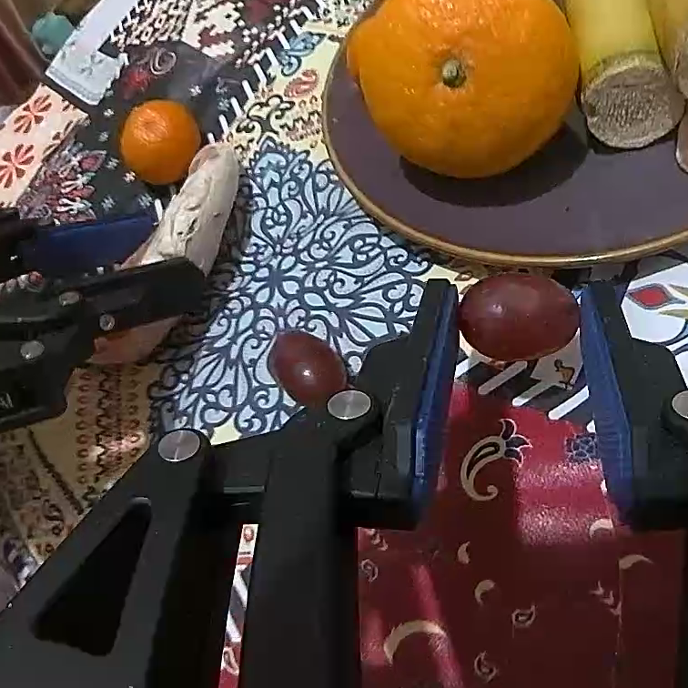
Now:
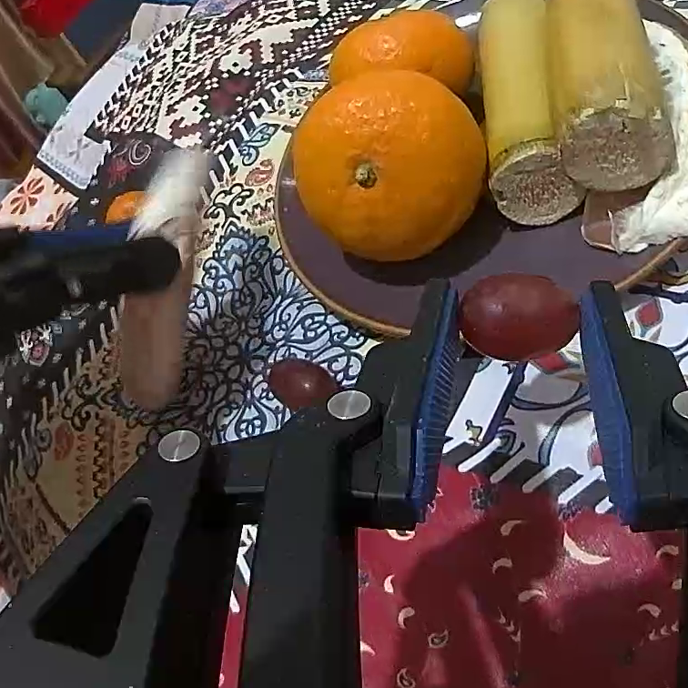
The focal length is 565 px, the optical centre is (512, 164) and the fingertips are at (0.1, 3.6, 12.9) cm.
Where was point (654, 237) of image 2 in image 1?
out of view
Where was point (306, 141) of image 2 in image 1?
[379, 35]
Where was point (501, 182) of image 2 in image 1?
[597, 95]
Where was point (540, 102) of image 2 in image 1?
[637, 15]
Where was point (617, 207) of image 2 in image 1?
out of view
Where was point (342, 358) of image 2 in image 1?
[402, 285]
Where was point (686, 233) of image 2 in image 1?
out of view
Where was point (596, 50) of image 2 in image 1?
out of view
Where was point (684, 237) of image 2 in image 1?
out of view
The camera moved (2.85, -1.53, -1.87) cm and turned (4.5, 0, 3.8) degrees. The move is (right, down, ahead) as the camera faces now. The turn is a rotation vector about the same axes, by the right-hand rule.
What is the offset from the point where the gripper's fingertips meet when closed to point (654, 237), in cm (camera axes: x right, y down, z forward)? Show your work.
Same point in image 1: out of view, so can't triangulate
Depth ~ 17.2 cm
Right of the camera = (x - centre x) * depth / focal length = (654 - 512) * 17.2 / 565 = 4.3 cm
Down from the camera = (y - centre y) * depth / focal length = (237 - 164) * 17.2 / 565 = 2.2 cm
Offset = (right, down, depth) - fingertips = (4.3, 2.2, 17.2) - (0.1, 3.6, 12.9) = (4.2, -1.4, 4.3) cm
If I closed now, would that point be between the fingertips? no
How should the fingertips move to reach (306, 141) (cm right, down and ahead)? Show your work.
Same point in image 1: (379, 35)
Lens distortion: too large to triangulate
Depth ~ 18.2 cm
Right of the camera ~ -7.0 cm
Down from the camera ~ -0.8 cm
Offset = (right, down, depth) - fingertips = (-7.0, -0.8, 18.2) - (0.1, 3.6, 12.9) = (-7.1, -4.4, 5.3) cm
If I closed now, would that point be between the fingertips? no
